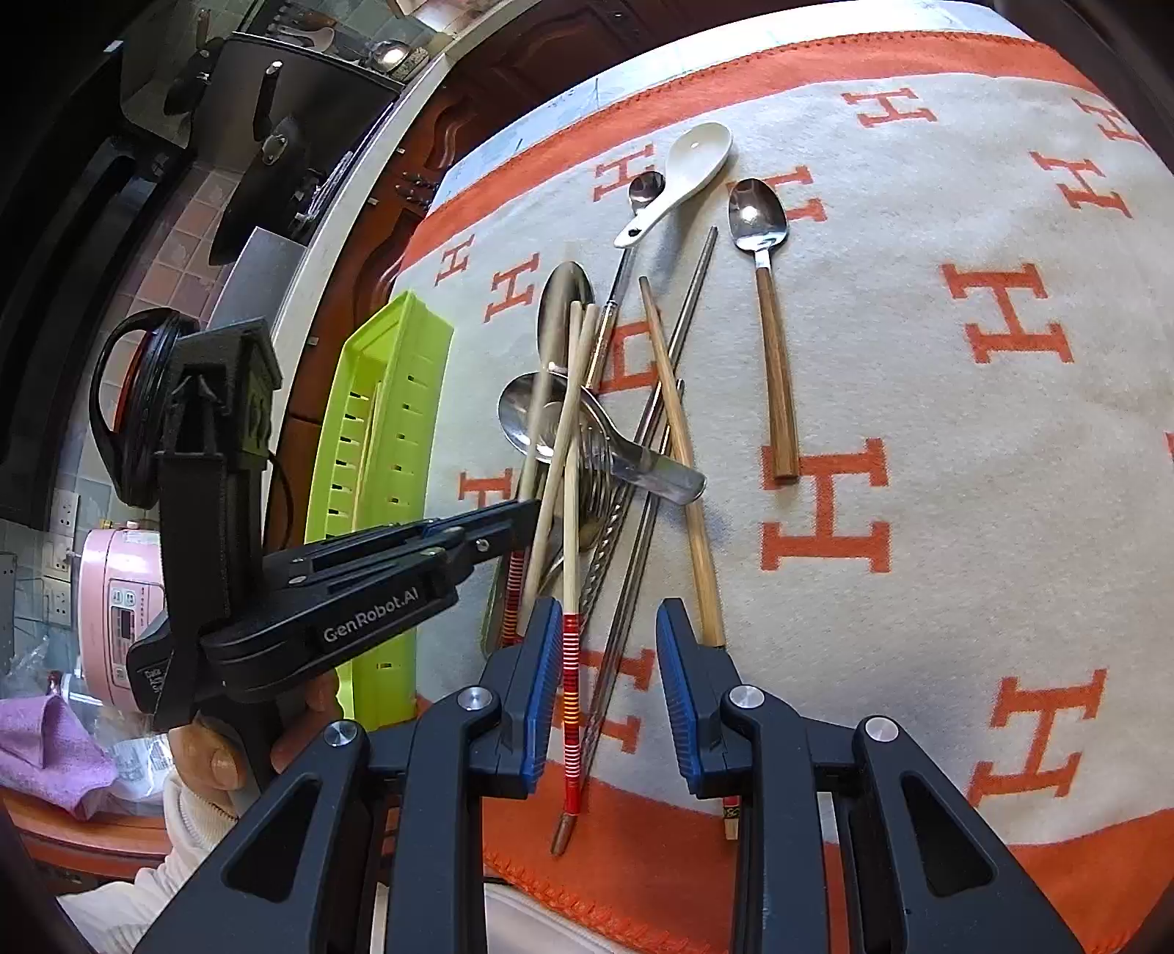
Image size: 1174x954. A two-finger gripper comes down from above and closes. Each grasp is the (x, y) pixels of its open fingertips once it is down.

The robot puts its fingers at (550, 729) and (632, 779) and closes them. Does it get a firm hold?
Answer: Yes

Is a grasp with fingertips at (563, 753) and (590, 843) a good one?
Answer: No

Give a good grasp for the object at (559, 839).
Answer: [[541, 769], [616, 830]]

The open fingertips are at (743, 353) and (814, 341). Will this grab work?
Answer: Yes

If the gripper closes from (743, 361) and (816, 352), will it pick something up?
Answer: Yes

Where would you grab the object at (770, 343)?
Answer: [[741, 374], [818, 363]]

